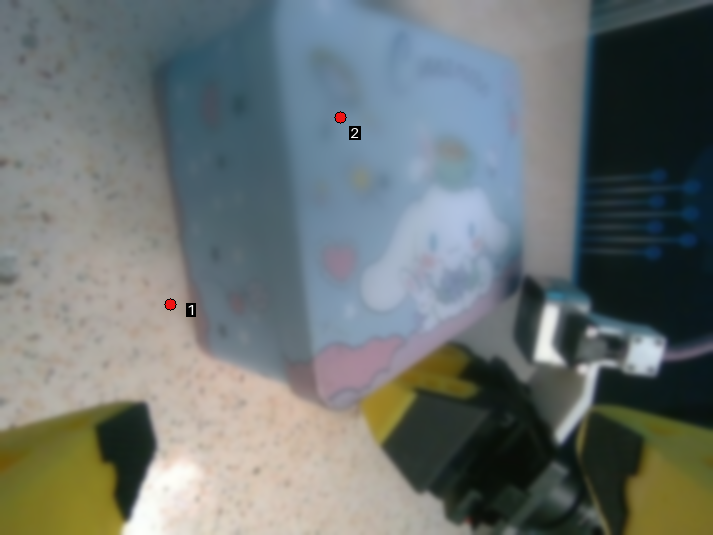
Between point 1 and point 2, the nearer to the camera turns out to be point 2.
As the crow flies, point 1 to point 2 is 3.9 inches.
